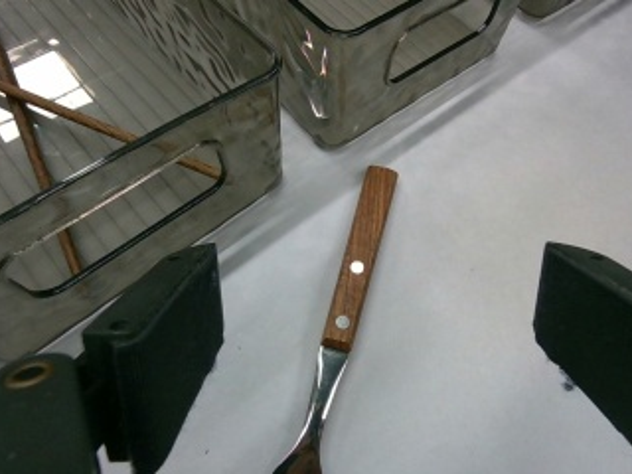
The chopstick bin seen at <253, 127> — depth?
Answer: It's 6.9 inches away.
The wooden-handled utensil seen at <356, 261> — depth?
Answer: It's 7.7 inches away.
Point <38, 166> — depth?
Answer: It's 8.7 inches away.
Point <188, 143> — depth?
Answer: It's 6.1 inches away.
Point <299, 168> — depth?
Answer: It's 9.1 inches away.
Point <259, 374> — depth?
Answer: It's 7.2 inches away.
